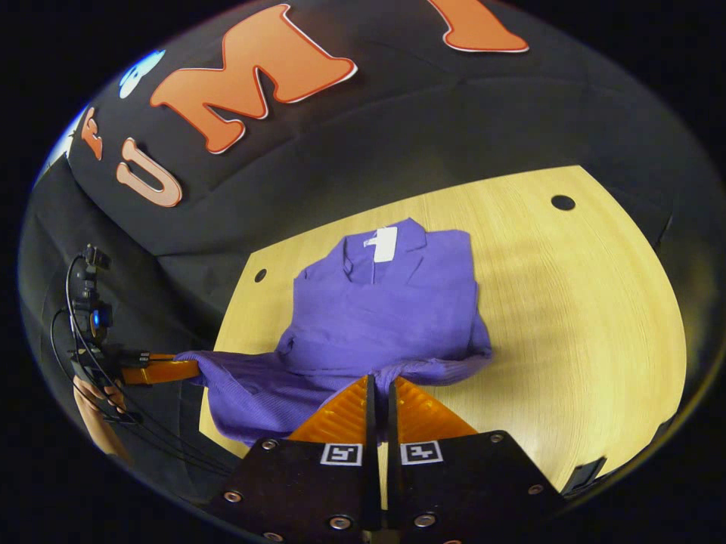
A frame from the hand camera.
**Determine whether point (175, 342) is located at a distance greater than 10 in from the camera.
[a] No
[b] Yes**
[b]

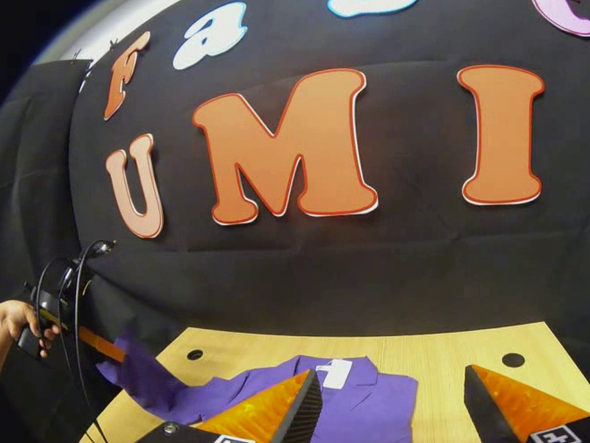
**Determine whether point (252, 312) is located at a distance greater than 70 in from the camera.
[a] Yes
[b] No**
[b]

